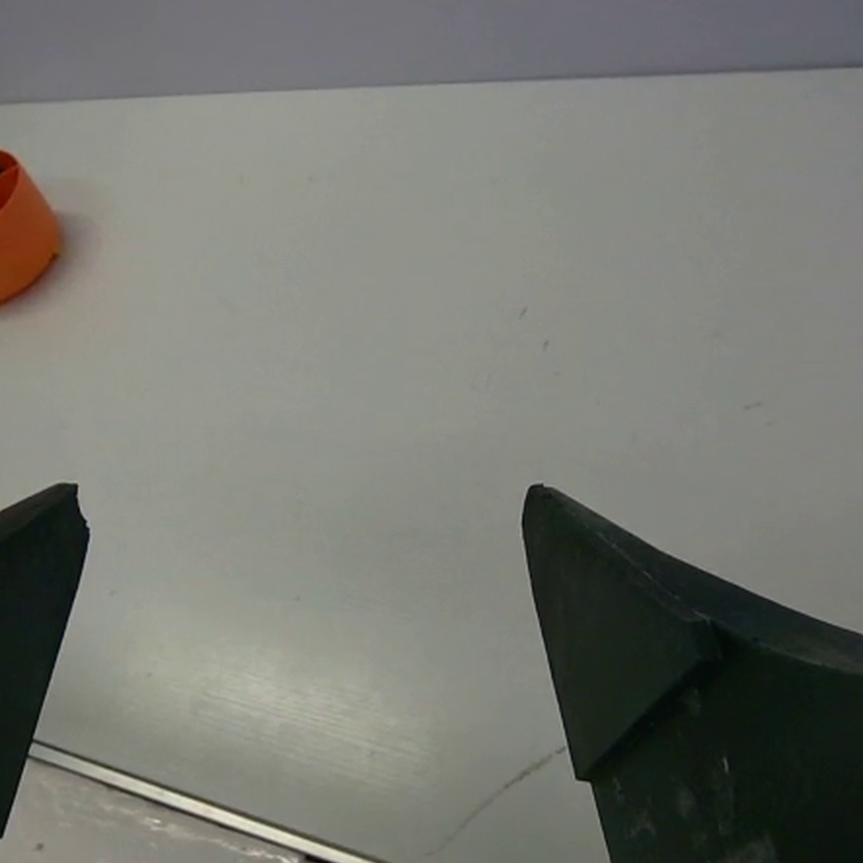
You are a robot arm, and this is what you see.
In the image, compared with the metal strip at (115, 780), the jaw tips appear higher.
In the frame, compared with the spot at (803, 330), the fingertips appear lower.
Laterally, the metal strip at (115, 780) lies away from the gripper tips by 135 mm left.
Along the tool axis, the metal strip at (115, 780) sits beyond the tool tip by 50 mm.
